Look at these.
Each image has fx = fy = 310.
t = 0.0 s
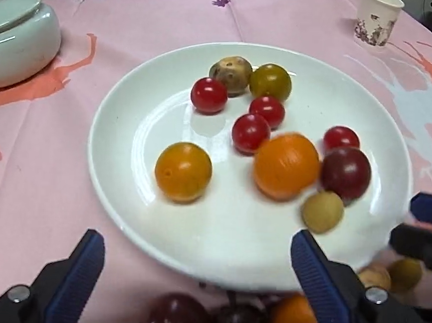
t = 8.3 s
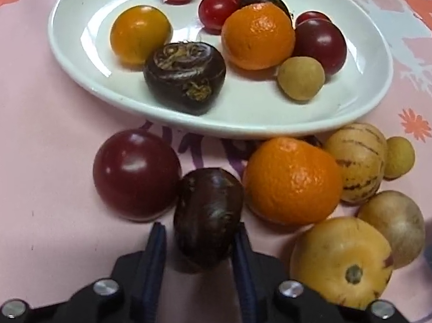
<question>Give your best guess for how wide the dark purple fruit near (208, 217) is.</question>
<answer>25 millimetres</answer>
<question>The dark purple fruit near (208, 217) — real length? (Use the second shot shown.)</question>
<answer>39 millimetres</answer>
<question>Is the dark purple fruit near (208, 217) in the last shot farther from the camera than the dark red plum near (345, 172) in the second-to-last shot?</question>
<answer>no</answer>
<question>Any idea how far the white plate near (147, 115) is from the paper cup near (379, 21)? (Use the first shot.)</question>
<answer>345 millimetres</answer>
